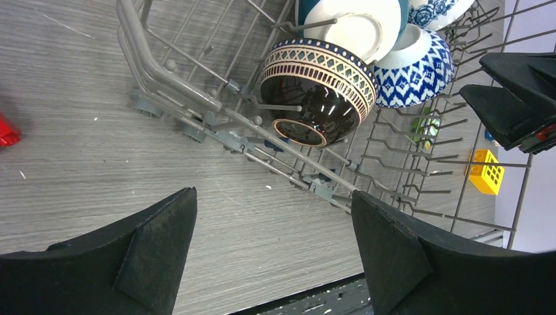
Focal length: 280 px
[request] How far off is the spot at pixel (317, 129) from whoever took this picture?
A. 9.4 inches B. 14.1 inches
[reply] A
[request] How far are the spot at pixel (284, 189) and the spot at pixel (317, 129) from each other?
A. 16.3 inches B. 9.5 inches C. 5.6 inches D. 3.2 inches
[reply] C
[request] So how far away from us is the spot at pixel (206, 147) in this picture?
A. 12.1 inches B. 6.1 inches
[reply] A
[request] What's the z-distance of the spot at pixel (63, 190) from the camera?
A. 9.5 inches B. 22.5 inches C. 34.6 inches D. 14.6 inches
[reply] A
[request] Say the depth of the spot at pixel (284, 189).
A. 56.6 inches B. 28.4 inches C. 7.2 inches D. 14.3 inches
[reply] D
